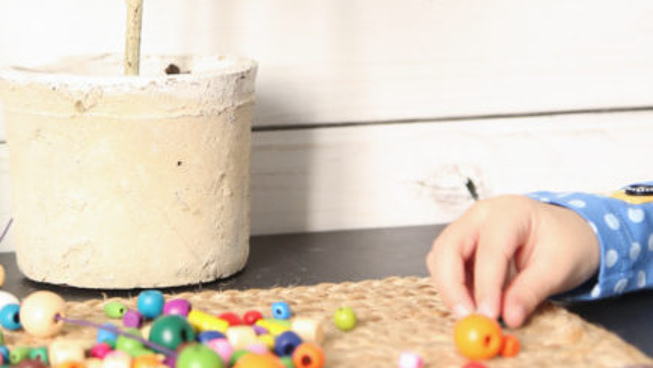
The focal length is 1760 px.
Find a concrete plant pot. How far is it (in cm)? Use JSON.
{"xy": [128, 169], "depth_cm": 90.7}
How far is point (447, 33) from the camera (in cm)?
110.3
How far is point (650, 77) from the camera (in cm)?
113.0
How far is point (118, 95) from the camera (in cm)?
90.5
